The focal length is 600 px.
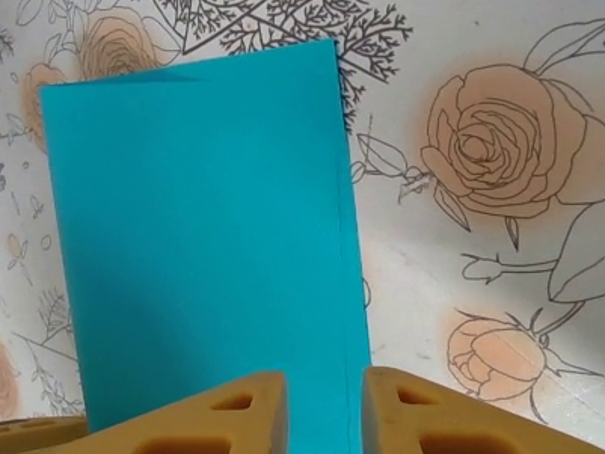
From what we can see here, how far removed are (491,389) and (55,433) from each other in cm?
13.8

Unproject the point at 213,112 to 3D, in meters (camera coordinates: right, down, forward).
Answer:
(-0.020, -0.026, 0.134)

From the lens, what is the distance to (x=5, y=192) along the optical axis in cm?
22.1

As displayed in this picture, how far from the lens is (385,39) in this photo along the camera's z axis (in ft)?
0.349

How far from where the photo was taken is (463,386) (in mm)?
115

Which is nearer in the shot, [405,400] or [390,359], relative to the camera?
[405,400]

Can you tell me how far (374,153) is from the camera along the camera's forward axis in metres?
0.114

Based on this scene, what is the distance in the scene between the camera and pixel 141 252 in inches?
6.34

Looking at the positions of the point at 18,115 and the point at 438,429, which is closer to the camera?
the point at 438,429

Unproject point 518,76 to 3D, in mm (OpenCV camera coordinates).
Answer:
(35, -24, 93)

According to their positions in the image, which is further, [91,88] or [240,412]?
[91,88]

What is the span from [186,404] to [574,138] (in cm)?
6.9

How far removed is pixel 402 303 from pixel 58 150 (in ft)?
0.325

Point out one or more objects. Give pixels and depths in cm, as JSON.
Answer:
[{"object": "sheet", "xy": [199, 230], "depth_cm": 14.6}]

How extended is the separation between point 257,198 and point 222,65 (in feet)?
0.100

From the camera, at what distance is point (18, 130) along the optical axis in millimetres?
203

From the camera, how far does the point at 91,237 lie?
0.164 metres

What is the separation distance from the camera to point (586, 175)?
9.0 centimetres
